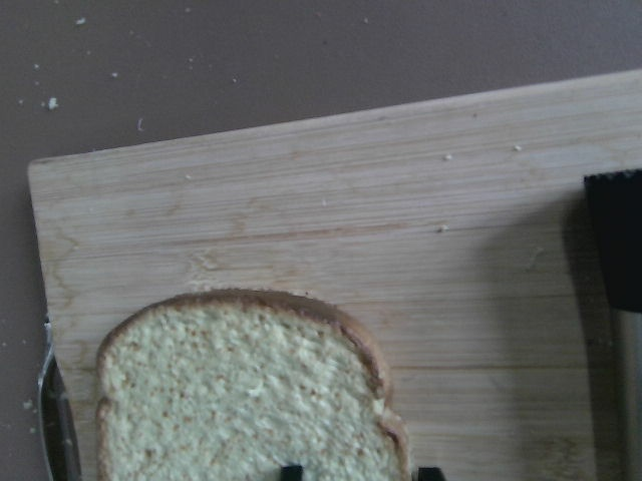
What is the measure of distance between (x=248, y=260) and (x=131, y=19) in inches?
4.42

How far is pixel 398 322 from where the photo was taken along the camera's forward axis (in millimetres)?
155

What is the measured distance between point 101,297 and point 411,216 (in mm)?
124

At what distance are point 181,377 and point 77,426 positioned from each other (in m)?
0.070

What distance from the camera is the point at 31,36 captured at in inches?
7.92

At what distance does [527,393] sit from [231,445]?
0.320ft

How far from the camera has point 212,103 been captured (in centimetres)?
18.3

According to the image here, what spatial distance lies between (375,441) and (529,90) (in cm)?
11.7

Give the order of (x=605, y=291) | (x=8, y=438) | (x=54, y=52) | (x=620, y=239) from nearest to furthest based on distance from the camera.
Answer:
1. (x=620, y=239)
2. (x=605, y=291)
3. (x=54, y=52)
4. (x=8, y=438)

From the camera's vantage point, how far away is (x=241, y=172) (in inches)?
6.47

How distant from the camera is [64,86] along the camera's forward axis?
199 millimetres

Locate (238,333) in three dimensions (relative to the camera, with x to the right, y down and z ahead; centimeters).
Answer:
(-2.7, 3.0, 15.0)

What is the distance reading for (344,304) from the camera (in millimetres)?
159

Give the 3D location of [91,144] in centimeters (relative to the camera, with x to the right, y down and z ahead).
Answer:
(-9.9, -4.0, 19.8)

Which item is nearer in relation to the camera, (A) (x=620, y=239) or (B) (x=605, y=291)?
(A) (x=620, y=239)

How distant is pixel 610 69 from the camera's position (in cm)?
14.9

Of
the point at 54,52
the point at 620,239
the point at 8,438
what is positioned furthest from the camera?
the point at 8,438

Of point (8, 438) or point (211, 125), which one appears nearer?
point (211, 125)

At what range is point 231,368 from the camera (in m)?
0.151

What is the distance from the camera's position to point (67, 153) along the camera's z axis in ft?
0.661

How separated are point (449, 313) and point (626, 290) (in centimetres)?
5.0

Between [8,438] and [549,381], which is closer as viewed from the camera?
[549,381]

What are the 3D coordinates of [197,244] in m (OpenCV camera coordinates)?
(-0.046, 0.002, 0.171)
